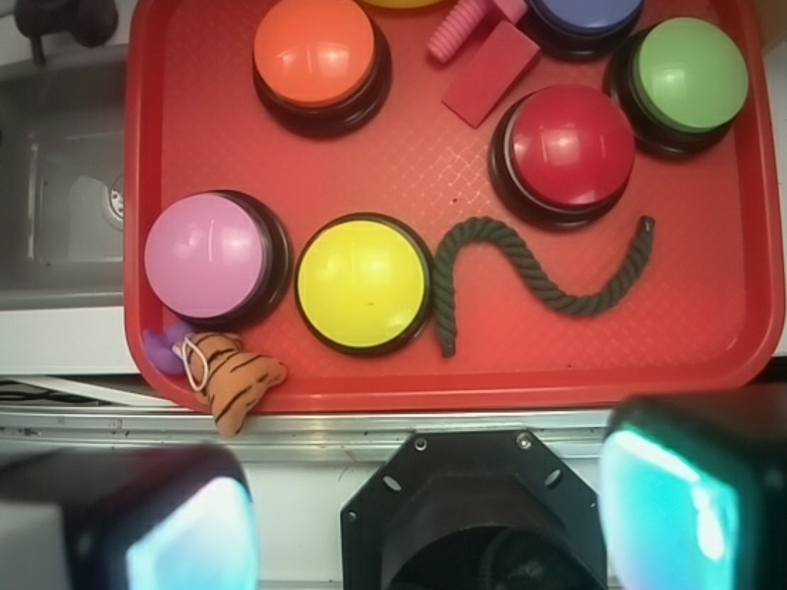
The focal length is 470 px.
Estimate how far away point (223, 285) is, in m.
0.27
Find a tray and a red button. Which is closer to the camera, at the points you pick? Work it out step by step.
Tray: pixel (427, 170), depth ≈ 29.6 cm
Red button: pixel (570, 146), depth ≈ 26.1 cm
Comparison: 26.1 < 29.6
Closer: red button
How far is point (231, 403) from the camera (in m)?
0.26
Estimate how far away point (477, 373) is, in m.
0.29
